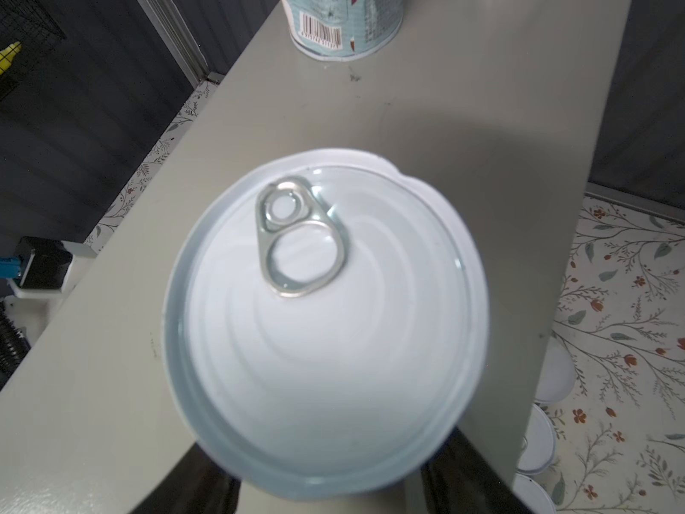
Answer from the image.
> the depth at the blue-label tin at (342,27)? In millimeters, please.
156 mm
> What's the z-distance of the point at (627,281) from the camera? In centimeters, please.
44.9 cm
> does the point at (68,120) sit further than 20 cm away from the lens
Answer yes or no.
yes
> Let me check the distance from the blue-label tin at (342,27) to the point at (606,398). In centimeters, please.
52.5 cm
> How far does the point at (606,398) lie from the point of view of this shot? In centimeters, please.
40.4 cm
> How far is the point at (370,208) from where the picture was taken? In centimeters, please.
8.6 cm
